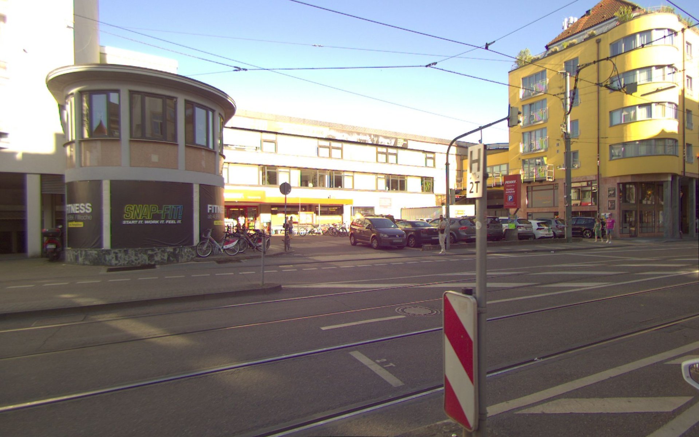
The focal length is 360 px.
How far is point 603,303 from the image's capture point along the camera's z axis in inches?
251

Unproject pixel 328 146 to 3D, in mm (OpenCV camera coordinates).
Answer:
(-2390, -7300, 36765)

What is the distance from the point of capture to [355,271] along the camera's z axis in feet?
33.9

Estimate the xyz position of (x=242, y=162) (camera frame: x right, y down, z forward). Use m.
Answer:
(-9.97, -5.14, 32.63)

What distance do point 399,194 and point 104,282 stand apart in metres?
34.6

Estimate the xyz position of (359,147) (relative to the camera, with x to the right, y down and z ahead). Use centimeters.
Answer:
(84, -767, 3872)

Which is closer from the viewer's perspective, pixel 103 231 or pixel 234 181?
pixel 103 231

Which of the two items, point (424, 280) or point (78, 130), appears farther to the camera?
point (78, 130)

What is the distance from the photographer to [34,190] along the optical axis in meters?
15.1

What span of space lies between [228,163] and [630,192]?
36.0 meters

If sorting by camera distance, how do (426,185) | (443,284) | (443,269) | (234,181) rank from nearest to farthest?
1. (443,284)
2. (443,269)
3. (234,181)
4. (426,185)

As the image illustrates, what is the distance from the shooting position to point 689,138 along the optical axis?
30.8m

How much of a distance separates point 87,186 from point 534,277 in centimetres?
1460

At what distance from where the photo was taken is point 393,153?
41.2m

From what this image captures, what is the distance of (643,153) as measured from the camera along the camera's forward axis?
2828cm

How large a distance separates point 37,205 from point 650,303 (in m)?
20.6

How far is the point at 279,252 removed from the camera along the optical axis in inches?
596

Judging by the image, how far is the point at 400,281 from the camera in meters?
8.68

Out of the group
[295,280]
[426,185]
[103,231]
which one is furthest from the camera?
[426,185]

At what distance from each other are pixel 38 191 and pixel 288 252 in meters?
10.9

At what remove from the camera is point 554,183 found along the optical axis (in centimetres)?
3455

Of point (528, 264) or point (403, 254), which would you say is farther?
point (403, 254)

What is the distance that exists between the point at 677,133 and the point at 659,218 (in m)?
7.05
